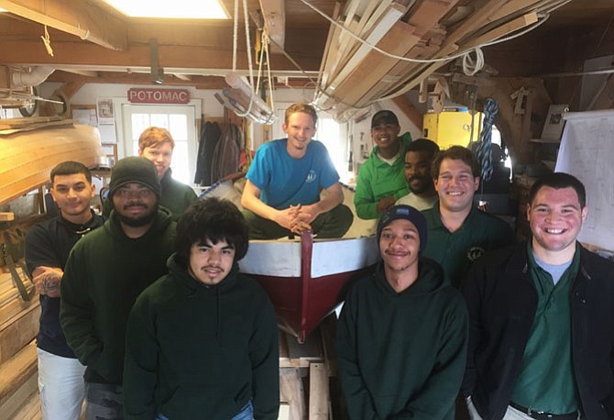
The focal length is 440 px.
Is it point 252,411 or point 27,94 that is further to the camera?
point 27,94

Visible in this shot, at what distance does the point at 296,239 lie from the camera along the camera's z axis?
1.57 meters

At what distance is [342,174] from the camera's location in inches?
249

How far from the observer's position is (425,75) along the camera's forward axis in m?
1.61

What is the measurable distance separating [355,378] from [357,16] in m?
1.07

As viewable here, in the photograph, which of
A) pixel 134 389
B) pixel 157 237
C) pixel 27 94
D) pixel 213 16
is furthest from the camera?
pixel 27 94

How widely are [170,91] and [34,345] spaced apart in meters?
4.21

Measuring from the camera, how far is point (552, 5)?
3.19ft

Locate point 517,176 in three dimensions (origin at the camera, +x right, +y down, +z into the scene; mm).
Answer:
(1345, -214, 2844)

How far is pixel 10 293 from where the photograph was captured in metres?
2.55

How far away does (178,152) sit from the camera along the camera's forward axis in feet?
20.6

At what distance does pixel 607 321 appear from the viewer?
1.26 metres

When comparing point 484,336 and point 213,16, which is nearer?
point 484,336

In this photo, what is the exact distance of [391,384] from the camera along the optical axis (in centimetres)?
131

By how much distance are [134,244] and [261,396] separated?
602 millimetres

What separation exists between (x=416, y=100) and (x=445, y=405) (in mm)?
5016

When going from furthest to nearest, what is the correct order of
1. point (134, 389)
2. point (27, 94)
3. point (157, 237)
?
point (27, 94) → point (157, 237) → point (134, 389)

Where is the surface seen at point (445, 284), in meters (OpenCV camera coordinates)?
(0.41, 0.22, 1.30)

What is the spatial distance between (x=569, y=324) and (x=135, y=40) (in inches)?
93.9

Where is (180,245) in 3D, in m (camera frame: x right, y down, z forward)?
(-0.35, 0.10, 1.24)

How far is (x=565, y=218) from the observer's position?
1265 millimetres

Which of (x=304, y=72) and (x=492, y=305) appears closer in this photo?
(x=492, y=305)

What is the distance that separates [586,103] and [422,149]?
1172mm
